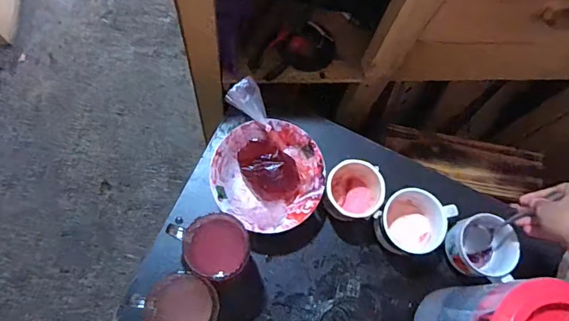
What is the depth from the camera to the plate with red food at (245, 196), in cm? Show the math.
Edge pixels: (209, 174), (326, 174)
True span across the line of sight: about 16.5 cm
Apparent span = 326 - 209 = 117 px
Focal length: about 440 px
Depth = focal length * true span / apparent span = 440 * 16.5 / 117 = 62.1 cm
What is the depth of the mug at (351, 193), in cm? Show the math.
Edge pixels: (325, 189), (386, 189)
True span across the line of sight: about 8.4 cm
Apparent span = 386 - 325 = 61 px
Depth = focal length * true span / apparent span = 440 * 8.4 / 61 = 60.6 cm
